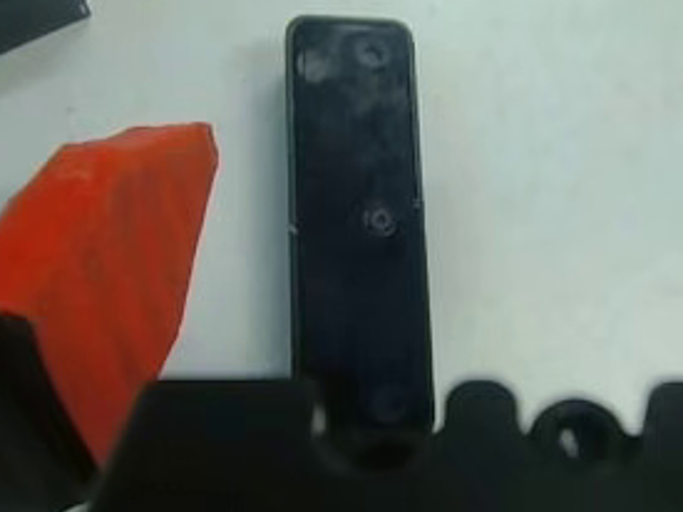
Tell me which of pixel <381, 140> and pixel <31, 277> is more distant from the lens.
Pixel <381, 140>.
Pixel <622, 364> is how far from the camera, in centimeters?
Approximately 16.8 centimeters.
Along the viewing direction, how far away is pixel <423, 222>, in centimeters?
Approximately 15.3 centimeters.
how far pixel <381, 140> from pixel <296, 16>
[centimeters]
Approximately 3.2 centimeters.
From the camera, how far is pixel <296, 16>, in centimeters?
Approximately 15.8 centimeters.
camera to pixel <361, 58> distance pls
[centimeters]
Approximately 15.7 centimeters.
